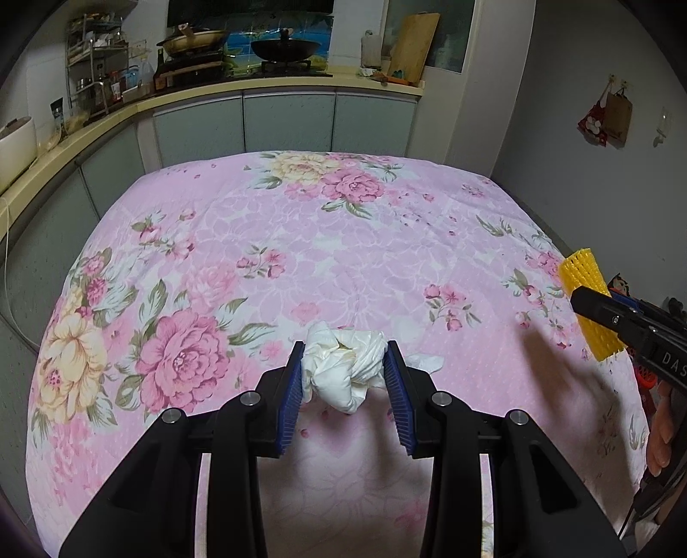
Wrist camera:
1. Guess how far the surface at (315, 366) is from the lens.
The depth of the surface at (315, 366) is 4 inches.
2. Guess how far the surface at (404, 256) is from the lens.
The depth of the surface at (404, 256) is 10 inches.
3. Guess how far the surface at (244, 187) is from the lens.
The depth of the surface at (244, 187) is 11 inches.
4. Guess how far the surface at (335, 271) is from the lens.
The depth of the surface at (335, 271) is 9 inches.
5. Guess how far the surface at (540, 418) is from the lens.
The depth of the surface at (540, 418) is 6 inches.
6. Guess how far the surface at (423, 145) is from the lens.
The depth of the surface at (423, 145) is 40 inches.
